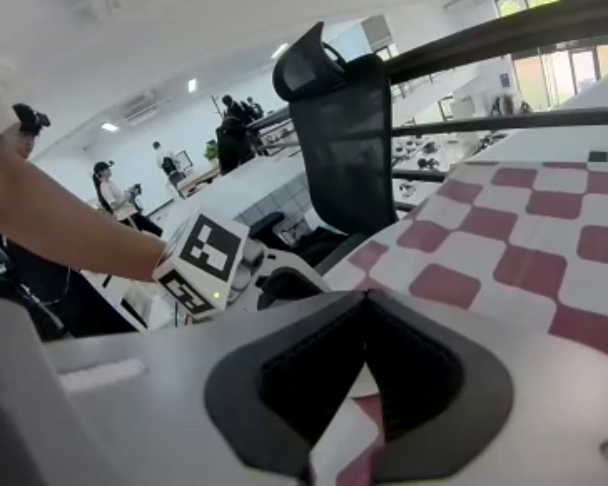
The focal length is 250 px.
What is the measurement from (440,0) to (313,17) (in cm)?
342.4

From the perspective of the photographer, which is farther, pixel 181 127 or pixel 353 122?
pixel 181 127

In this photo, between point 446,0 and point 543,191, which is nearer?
point 543,191

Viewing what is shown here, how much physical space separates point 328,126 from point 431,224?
46.5cm

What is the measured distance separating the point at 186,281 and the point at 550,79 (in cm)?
684.2

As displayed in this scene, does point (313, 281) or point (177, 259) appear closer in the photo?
point (177, 259)

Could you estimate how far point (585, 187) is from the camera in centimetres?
23.3

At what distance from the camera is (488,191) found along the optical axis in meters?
0.373

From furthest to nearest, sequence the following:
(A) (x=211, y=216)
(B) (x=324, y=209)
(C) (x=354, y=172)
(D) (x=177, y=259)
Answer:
1. (B) (x=324, y=209)
2. (C) (x=354, y=172)
3. (A) (x=211, y=216)
4. (D) (x=177, y=259)

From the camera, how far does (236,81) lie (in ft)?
13.705

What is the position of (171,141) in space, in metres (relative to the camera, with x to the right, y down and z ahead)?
(-2.587, -1.759, 4.465)

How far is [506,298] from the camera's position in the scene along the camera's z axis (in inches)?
9.25

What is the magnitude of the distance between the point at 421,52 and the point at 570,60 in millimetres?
6246

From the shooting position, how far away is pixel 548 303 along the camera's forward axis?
19.6 cm

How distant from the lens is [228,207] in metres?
1.130

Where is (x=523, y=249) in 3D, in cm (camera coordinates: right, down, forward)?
(27.9, 2.6, 25.7)

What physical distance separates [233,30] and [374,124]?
13.507 feet

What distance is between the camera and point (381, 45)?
3.956 metres

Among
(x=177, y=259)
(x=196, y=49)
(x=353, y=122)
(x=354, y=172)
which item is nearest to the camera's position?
(x=177, y=259)

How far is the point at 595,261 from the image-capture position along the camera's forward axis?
0.580ft

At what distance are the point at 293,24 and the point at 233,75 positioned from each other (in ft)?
4.919

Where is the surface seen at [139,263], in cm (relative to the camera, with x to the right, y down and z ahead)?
(-20.7, 3.3, 31.6)

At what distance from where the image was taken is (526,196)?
1.006 ft
